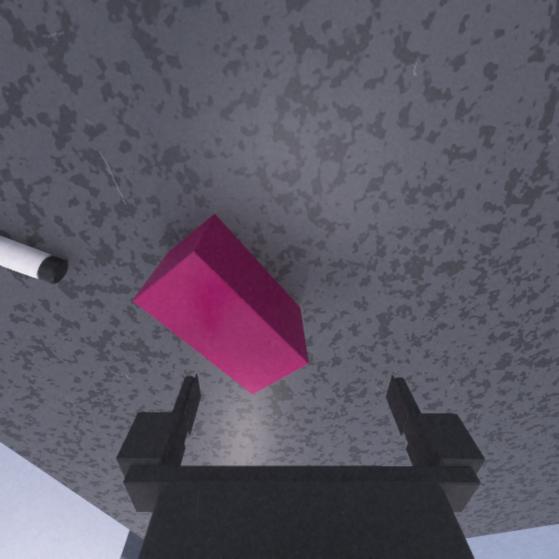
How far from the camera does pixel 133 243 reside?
187 millimetres

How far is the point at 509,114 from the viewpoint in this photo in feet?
0.509

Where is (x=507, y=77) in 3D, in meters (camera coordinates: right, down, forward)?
(0.117, -0.104, 0.147)

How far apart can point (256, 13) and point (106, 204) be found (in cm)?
12.9

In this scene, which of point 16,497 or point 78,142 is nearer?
point 78,142

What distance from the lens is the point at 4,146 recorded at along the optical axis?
156 mm

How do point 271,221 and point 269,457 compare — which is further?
point 269,457

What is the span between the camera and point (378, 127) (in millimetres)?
156

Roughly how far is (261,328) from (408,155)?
0.130 metres

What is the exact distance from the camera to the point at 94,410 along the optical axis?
0.271 metres

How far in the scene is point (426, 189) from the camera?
0.174 metres

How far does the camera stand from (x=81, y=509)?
1.812 ft

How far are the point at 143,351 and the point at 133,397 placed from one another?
61 mm

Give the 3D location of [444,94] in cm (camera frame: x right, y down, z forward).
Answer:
(8.6, -9.7, 15.0)

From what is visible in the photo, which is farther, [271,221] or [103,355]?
[103,355]

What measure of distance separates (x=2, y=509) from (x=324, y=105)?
69.7 cm

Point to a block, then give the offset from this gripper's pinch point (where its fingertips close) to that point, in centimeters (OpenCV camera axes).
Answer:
(227, 307), offset (-3.4, -3.8, 0.3)

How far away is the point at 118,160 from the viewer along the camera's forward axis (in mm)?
161
